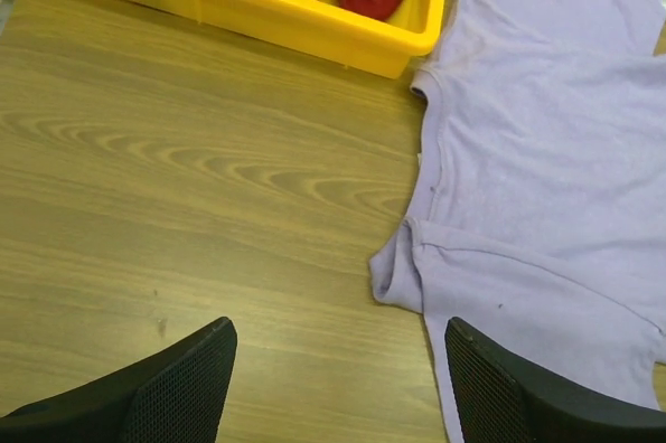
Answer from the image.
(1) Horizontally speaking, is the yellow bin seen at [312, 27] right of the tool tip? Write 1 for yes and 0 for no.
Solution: 0
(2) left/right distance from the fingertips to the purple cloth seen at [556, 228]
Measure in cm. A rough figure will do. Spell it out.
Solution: Right: eighteen centimetres
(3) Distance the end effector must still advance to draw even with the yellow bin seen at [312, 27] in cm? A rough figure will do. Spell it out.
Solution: Twenty-nine centimetres
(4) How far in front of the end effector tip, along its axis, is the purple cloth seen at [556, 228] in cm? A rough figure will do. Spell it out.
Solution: Twenty centimetres
